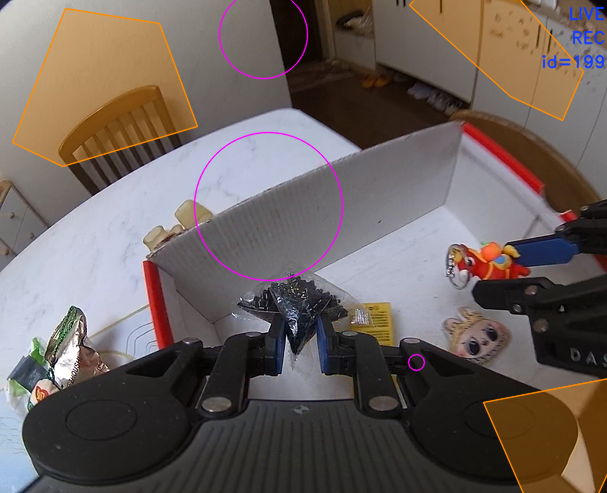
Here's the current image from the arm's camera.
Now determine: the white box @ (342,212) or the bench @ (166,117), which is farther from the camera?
bench
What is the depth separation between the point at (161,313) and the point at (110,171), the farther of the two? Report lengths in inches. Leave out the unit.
30.3
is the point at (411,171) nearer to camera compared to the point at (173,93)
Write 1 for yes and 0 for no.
1
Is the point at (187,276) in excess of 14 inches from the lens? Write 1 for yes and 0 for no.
0
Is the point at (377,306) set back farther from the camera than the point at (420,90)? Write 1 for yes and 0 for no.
0
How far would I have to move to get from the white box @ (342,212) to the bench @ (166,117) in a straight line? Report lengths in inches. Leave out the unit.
37.3
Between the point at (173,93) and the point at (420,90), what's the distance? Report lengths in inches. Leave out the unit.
72.4
